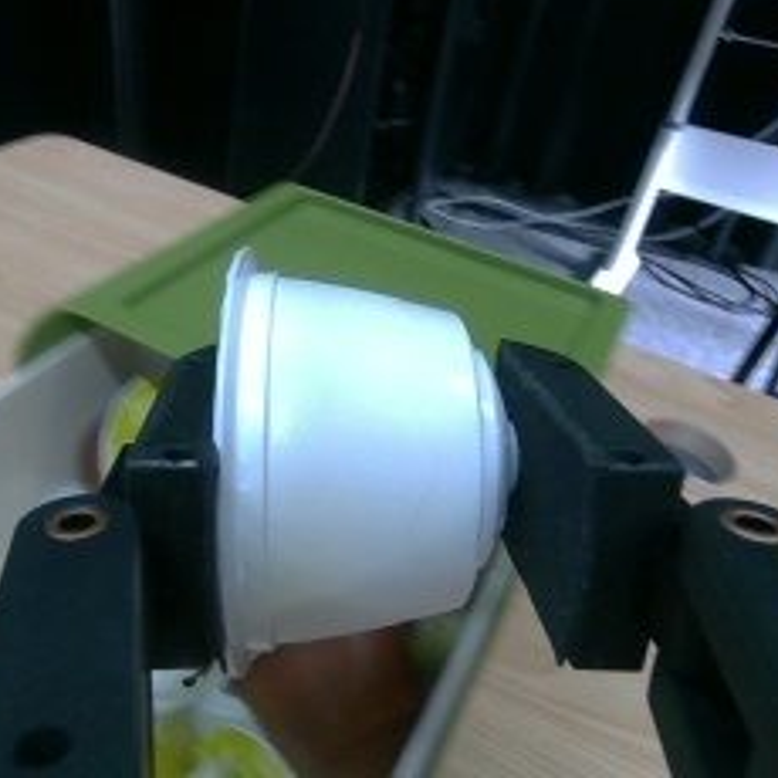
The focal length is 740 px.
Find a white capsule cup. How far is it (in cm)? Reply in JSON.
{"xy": [350, 465], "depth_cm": 8.0}
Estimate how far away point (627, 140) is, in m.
1.947
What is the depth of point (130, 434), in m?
0.208
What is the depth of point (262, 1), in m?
1.301
